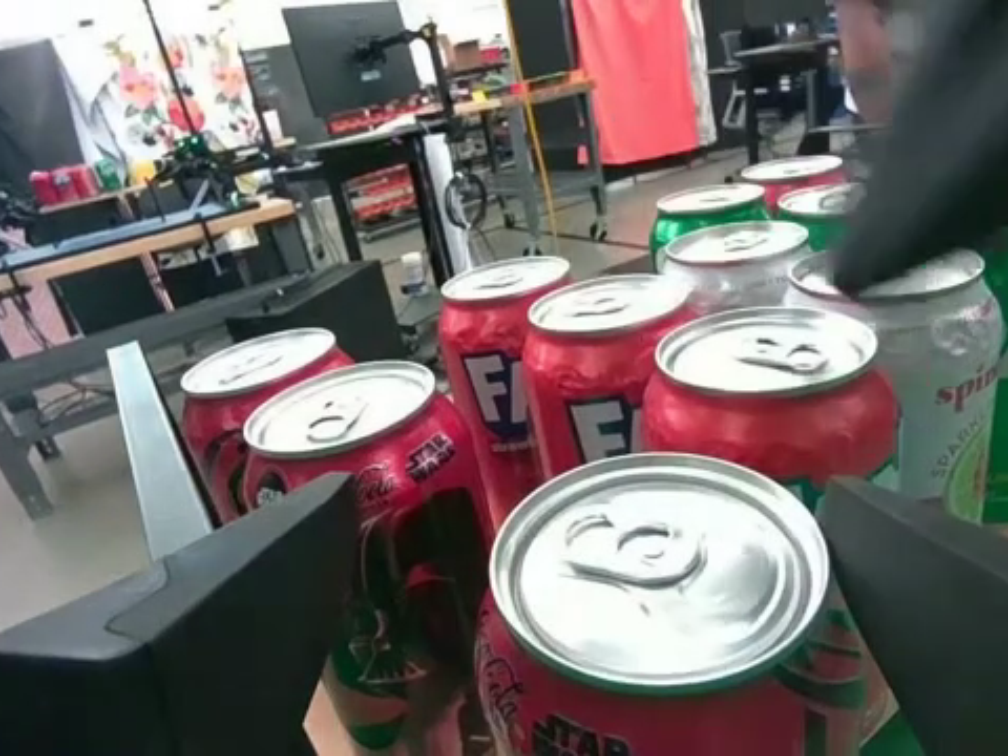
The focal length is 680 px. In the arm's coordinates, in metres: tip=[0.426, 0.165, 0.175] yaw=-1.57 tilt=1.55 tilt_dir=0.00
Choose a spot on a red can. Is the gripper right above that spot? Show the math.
Red can: pixel (660, 610)
Going straight down, the gripper lands at: (594, 530)
Error right in the image ≈ 0.008 m
Error up in the image ≈ -0.016 m
Image right, in the arm's axes = (cos(yaw), sin(yaw)) = (cos(-1.57), sin(-1.57)) = (0.001, -1.000)
Image up, in the arm's axes = (-sin(yaw), cos(yaw)) = (1.000, 0.001)
Move = error right × image right + error up × image up = 0.008 × (0.001, -1.000) + (-0.016) × (1.000, 0.001) = (-0.016, -0.008) m
Target = tip + move = (0.426, 0.165) + (-0.016, -0.008) = (0.410, 0.157) m
Length of the move = √((-0.016)² + (-0.008)²) = 0.018 m
Lined up (within 0.02 m)? 0.018 < 0.02, so yes
